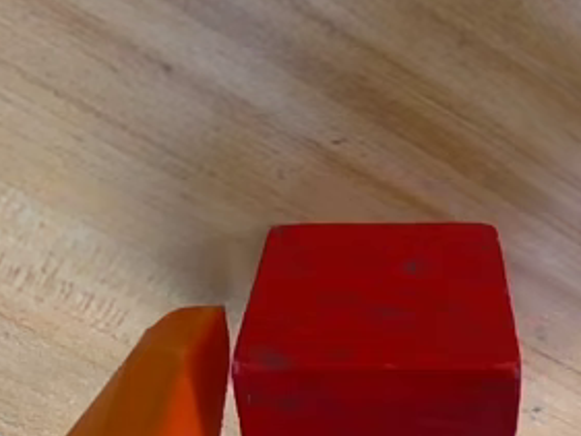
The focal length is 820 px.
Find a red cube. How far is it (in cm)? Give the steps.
Pixel: (377, 372)
Opposite edges: (235, 388), (520, 376)
Span in pixels = √((520 − 235)² + (388 − 376)²) = 285 px
Actual span ≈ 3.8 cm
Distance = focal length × actual span / span in pixels = 820 × 3.8 / 285 = 10.9 cm
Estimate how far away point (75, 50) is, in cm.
12.8
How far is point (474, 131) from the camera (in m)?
0.13
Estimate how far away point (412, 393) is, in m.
0.11
